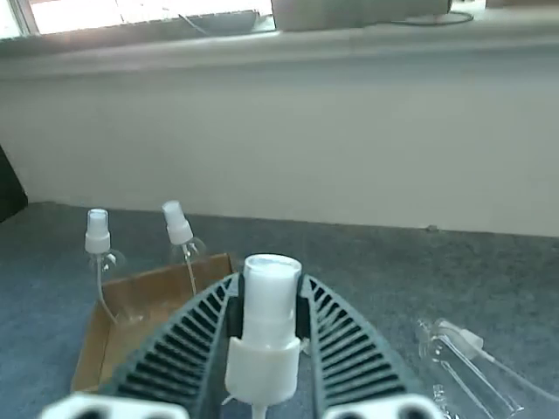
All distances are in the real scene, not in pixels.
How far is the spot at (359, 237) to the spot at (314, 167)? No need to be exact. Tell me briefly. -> 11 cm
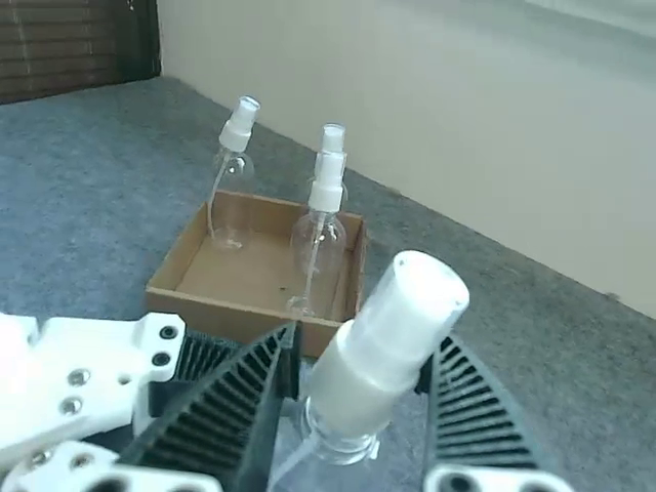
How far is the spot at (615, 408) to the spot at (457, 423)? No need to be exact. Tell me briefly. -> 36 cm
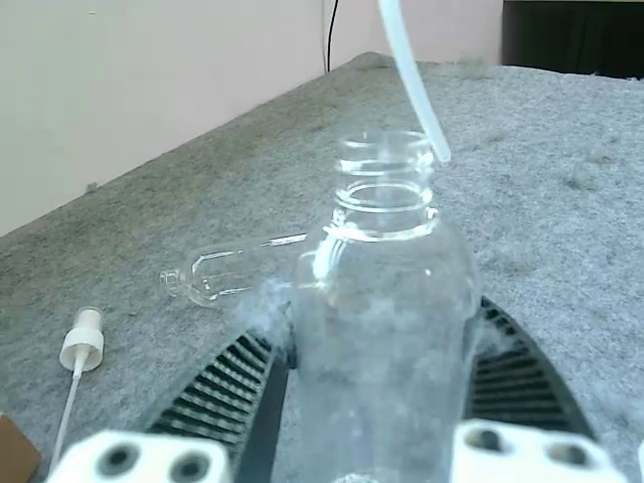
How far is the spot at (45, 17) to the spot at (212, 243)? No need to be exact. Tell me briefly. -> 26 cm
